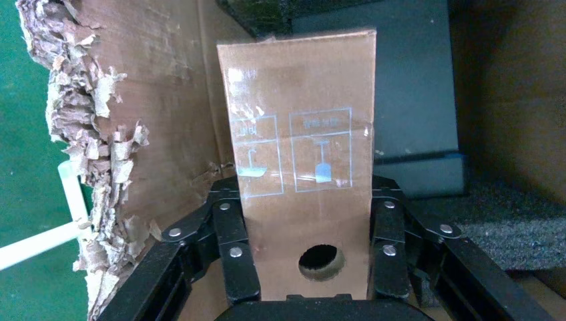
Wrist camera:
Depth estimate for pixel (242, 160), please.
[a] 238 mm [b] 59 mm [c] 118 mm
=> c
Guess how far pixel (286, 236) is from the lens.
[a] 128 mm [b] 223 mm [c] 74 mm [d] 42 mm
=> a
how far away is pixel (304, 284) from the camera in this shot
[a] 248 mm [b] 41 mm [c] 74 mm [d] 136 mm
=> d
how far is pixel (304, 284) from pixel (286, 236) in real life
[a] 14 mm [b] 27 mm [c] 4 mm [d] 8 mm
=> b
